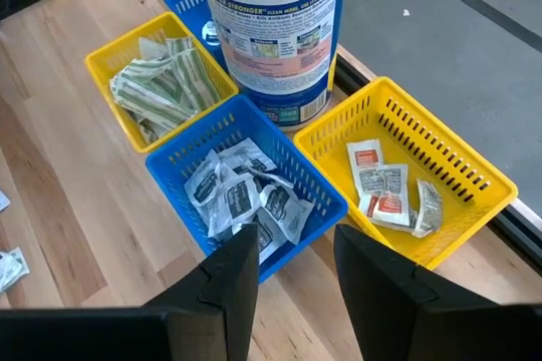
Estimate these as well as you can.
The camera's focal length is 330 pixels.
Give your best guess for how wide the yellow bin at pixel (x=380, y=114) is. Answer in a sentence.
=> It measures about 5.9in.
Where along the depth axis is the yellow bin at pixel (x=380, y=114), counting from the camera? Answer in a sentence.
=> It's roughly 13.1in from the lens.
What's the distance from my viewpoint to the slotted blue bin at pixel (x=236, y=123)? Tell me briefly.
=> Somewhere near 13.0in.
